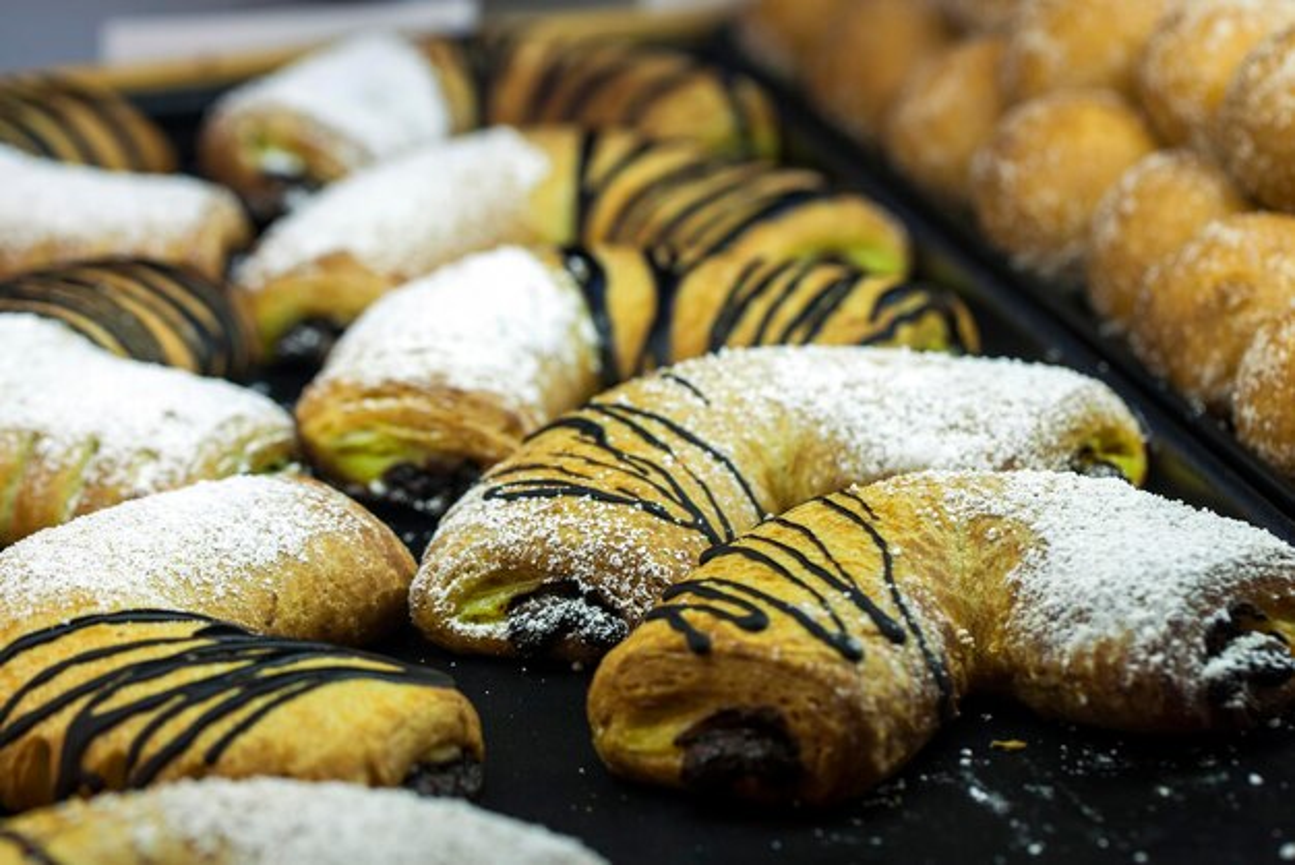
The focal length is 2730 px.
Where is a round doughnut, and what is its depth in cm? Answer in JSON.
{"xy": [1053, 174], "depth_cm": 90.2}
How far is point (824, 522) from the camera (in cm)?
71.5
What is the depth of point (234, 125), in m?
1.07
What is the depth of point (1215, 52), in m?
0.84
